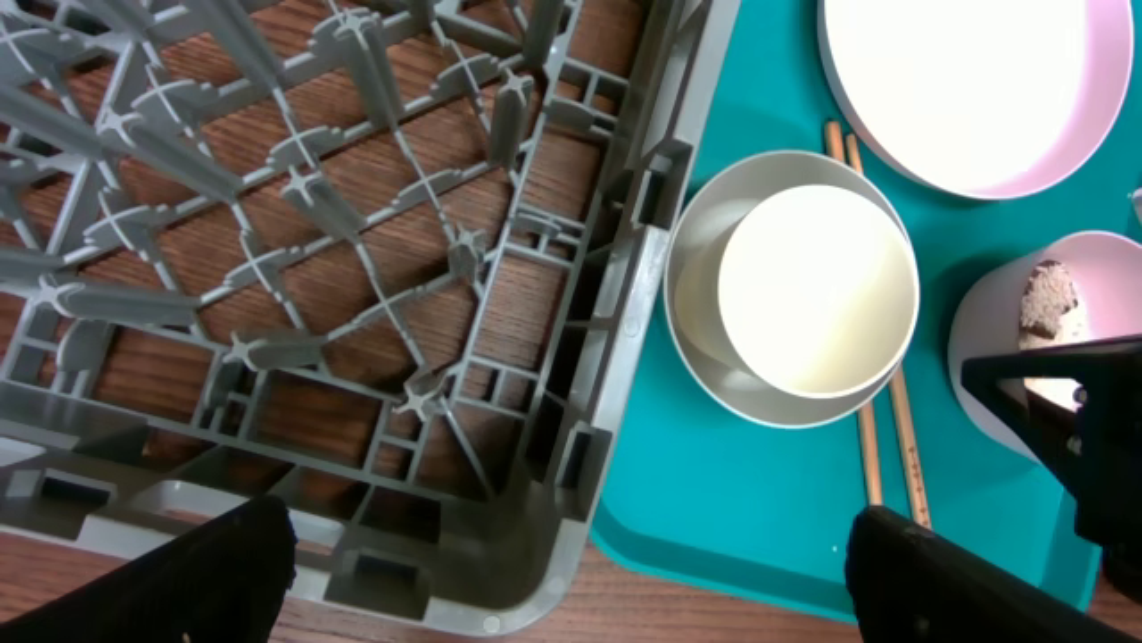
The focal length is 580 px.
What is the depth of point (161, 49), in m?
0.247
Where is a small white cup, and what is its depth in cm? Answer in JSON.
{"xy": [794, 304], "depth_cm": 20.8}
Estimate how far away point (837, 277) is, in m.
0.210
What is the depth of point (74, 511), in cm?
16.6
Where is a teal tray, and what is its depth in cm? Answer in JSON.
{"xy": [732, 502], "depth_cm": 29.2}
